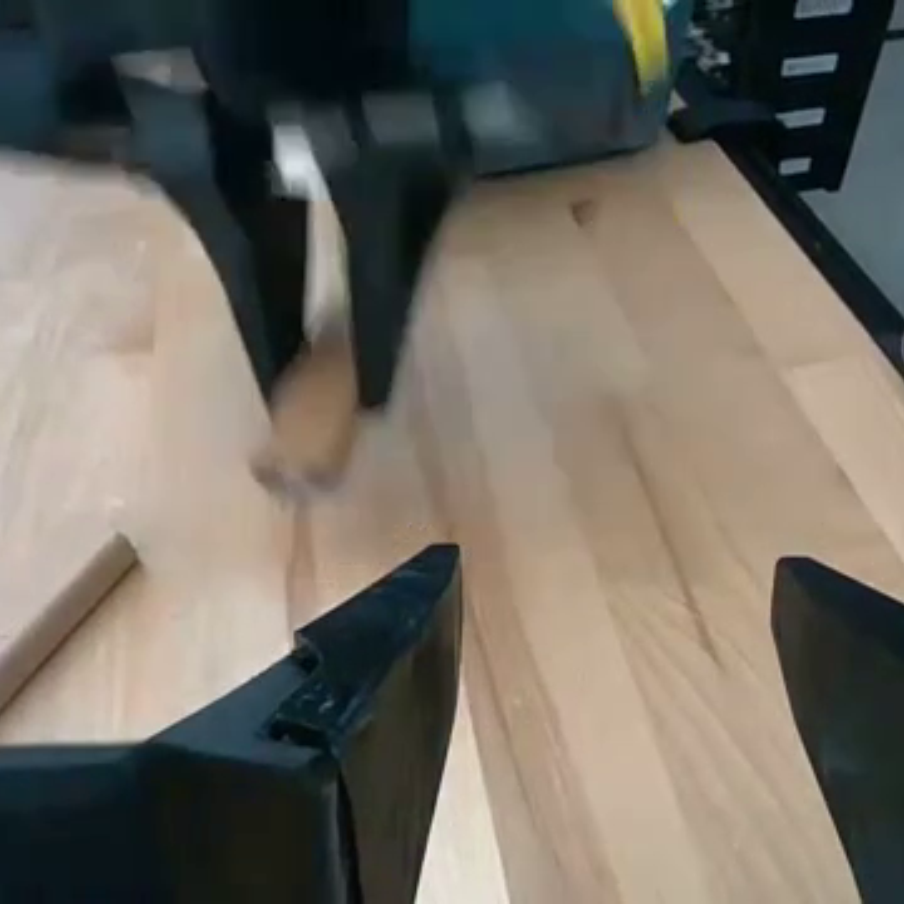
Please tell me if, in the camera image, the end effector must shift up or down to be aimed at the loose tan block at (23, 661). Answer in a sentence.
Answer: The answer is down.
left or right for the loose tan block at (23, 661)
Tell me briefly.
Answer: Left!
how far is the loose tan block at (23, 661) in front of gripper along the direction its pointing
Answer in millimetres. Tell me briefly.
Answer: Around 98 mm to go.
